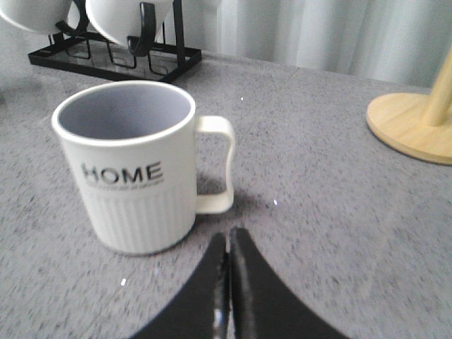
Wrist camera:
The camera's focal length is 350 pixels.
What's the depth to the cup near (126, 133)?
251 millimetres

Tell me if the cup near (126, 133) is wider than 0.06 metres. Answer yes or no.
yes

